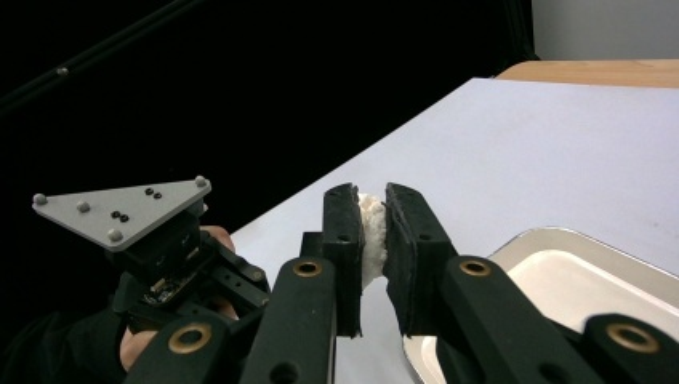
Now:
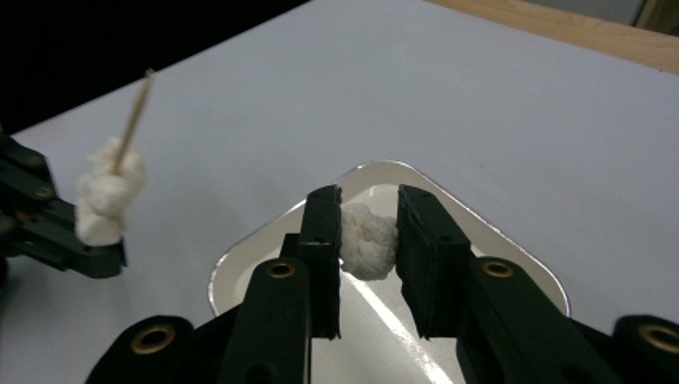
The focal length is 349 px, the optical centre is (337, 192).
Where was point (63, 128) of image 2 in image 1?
[257, 231]
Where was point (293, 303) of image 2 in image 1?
on the gripper
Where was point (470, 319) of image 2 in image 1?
on the gripper
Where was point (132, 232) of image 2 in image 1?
hidden
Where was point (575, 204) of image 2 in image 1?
out of view
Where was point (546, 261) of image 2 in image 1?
out of view
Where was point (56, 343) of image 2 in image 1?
out of view
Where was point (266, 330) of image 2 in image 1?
on the gripper
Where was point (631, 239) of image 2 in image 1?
out of view
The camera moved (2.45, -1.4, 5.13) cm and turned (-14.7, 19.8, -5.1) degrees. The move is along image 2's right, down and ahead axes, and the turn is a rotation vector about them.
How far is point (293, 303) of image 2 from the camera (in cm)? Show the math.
Same point in image 1: it moves with the camera, so can't triangulate
Estimated depth: about 6.1 cm
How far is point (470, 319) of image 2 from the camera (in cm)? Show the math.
Same point in image 1: it moves with the camera, so can't triangulate
Estimated depth: about 6.9 cm
